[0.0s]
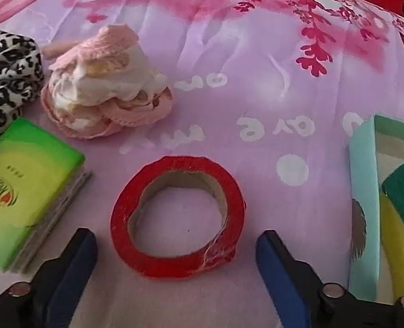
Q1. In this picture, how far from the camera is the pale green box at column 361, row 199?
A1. approximately 0.123 m

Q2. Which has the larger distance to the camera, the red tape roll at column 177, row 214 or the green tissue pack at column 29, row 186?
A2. the red tape roll

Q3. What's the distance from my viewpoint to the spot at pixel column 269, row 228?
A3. approximately 0.129 m

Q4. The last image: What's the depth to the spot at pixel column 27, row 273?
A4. approximately 0.106 m

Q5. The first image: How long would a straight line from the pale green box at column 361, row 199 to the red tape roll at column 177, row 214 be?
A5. approximately 0.089 m

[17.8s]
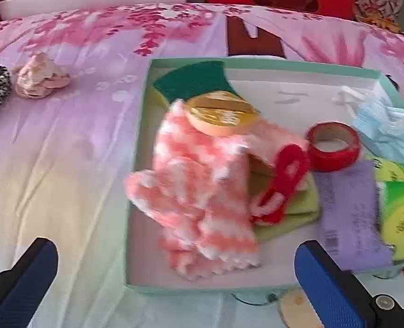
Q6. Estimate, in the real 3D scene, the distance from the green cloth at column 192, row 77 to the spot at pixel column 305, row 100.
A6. approximately 0.130 m

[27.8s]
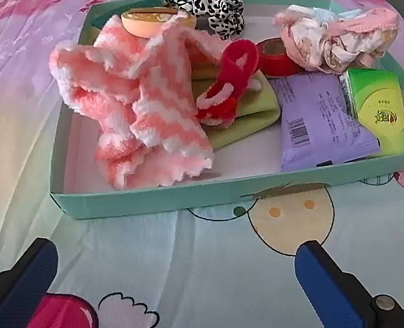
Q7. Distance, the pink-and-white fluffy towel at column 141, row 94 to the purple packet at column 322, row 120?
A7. approximately 0.105 m

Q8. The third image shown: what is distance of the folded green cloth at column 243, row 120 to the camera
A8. approximately 0.189 m

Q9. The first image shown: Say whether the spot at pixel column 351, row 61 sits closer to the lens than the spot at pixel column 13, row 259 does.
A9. no

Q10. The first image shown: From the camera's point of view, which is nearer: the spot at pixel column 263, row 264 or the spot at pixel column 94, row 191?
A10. the spot at pixel column 263, row 264

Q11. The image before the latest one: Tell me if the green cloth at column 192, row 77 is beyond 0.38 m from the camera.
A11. no

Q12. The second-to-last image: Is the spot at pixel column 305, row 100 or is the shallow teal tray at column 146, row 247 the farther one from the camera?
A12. the spot at pixel column 305, row 100

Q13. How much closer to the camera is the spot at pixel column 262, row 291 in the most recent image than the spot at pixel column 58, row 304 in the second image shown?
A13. 0.037 m

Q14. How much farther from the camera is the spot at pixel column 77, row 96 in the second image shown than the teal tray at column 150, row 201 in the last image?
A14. 0.148 m

